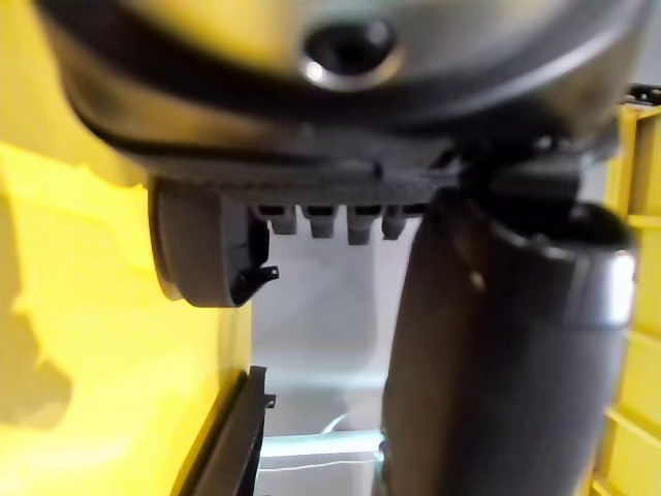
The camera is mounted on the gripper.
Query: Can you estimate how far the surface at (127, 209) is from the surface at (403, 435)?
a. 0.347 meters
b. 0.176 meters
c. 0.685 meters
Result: b
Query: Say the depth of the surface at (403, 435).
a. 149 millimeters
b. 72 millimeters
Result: b
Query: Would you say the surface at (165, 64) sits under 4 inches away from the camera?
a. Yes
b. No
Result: a
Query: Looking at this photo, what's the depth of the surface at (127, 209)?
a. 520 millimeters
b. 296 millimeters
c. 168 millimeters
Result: c
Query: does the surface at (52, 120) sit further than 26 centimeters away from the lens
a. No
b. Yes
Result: a
